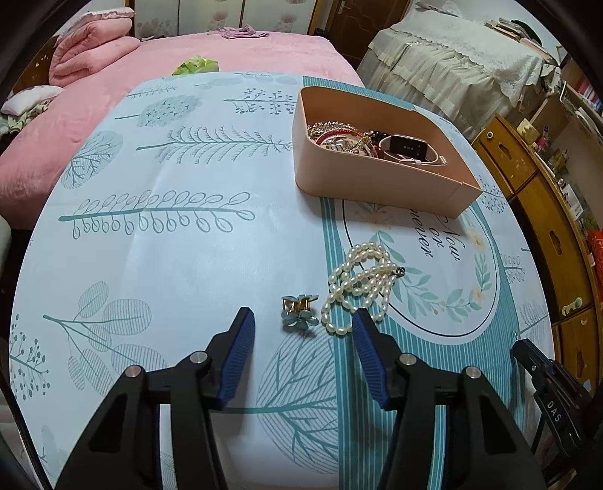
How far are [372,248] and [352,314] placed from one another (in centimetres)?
5.2

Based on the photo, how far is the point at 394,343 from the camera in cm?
8.6

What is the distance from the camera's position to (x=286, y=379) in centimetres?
11.5

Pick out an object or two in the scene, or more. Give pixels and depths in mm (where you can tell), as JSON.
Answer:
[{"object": "blue flower hair clip", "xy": [299, 315], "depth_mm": 125}, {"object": "pink box", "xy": [377, 177], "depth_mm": 161}, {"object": "pearl necklace", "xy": [358, 287]}, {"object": "pink bed", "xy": [113, 94]}]

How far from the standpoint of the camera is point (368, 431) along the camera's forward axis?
10.5cm

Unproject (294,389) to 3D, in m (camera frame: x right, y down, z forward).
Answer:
(-0.003, 0.073, 0.113)

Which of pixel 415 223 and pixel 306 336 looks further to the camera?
pixel 415 223

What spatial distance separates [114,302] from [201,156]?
140 mm

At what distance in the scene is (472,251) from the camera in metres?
0.192

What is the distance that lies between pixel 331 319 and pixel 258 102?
263 millimetres

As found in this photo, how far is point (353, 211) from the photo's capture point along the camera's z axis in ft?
0.589

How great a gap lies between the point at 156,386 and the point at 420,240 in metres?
0.205

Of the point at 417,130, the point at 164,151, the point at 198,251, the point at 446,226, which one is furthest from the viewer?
the point at 417,130

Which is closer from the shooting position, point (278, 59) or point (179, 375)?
point (179, 375)

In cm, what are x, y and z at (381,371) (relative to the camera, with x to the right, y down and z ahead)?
(2.9, 4.1, 7.2)

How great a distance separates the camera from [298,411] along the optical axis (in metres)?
0.107

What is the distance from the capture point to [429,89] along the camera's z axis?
33.31 inches

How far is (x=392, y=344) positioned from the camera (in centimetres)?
8.5
